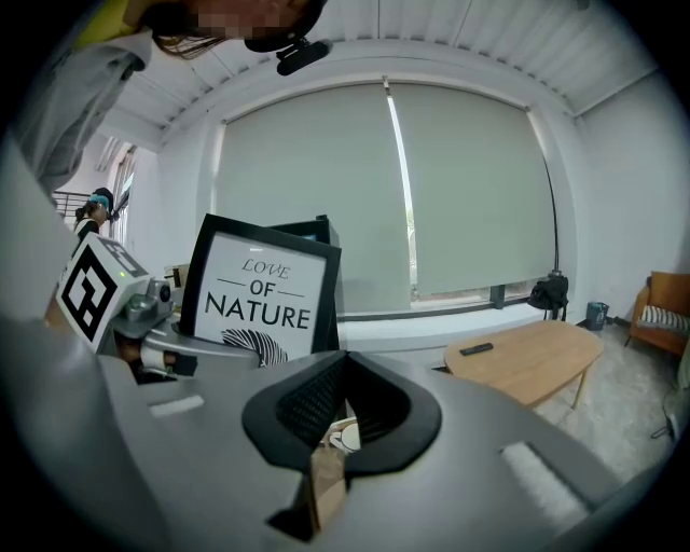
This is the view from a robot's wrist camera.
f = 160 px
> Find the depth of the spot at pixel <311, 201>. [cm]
about 113 cm
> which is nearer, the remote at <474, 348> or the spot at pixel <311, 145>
the remote at <474, 348>
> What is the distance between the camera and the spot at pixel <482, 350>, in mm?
about 587 mm
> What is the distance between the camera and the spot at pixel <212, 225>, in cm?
about 14 cm
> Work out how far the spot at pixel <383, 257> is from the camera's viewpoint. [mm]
about 1122 mm
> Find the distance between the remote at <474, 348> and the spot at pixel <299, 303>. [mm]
about 857 mm
